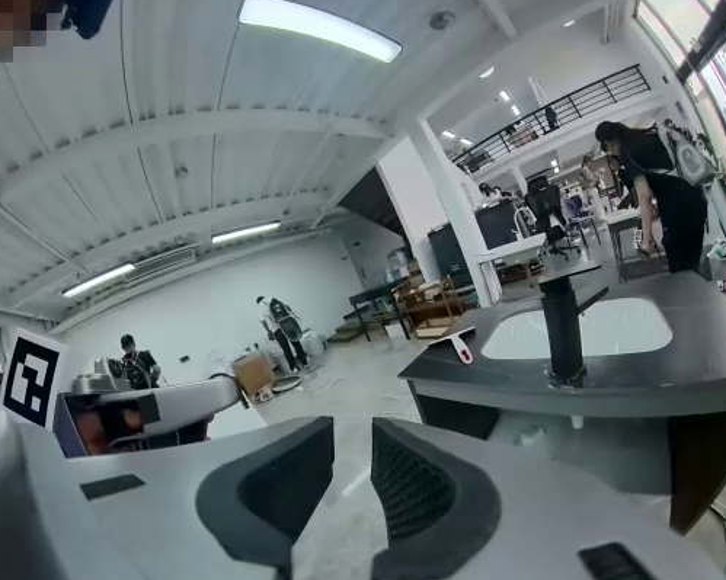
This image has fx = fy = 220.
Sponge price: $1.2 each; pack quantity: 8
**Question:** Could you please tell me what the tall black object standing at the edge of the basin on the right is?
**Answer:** It appears to be a black faucet.

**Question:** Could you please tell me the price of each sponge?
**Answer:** Each sponge costs $1.2.

**Question:** Which one's further back, the squeegee located at (463, 345) or the surface at (400, 166)?
**Answer:** The more distant is the surface at (400, 166).

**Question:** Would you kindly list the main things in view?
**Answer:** In view are gripper fingers, a dark counter with a sink, several people, ceiling lights, tables, a cardboard box, a white pillar and an upper level with a railing.

**Question:** how far apart the surface at (437, 249) and the squeegee located at (463, 345)
I need it in m. No need to be exact.
**Answer:** 2.8 m or so.

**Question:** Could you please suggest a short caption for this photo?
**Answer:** Gripper's view of a busy workshop

**Question:** Give me the range from the camera to the surface at (380, 375). I need it in m. No need to be exact.
**Answer:** Somewhere near 2.3 m.

**Question:** Checking: how far is the surface at (399, 230) from my camera right now? I need it in m. No need to be exact.
**Answer:** It's roughly 5.3 m from the lens.

